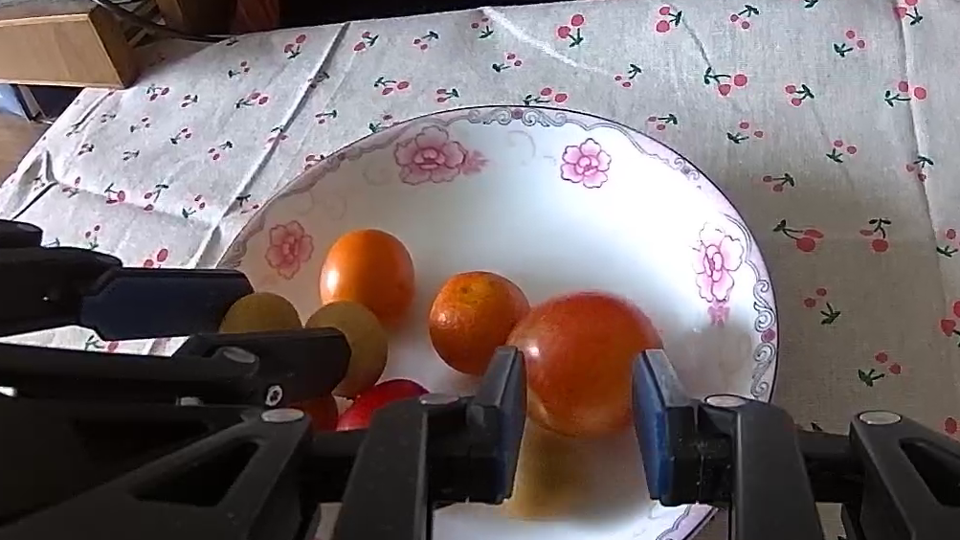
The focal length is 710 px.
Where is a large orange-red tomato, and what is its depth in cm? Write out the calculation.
Pixel: (577, 341)
Endpoints: (549, 429), (606, 293)
Apparent span = sqrt((606 - 549)**2 + (429 - 293)**2) = 147 px
Actual span ~ 3.9 cm
Depth = focal length * actual span / apparent span = 710 * 3.9 / 147 = 18.8 cm
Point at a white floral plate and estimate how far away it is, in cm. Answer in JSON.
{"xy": [550, 198], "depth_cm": 25.6}
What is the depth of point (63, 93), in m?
0.60
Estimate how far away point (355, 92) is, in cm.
33.7
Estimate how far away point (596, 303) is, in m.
0.19
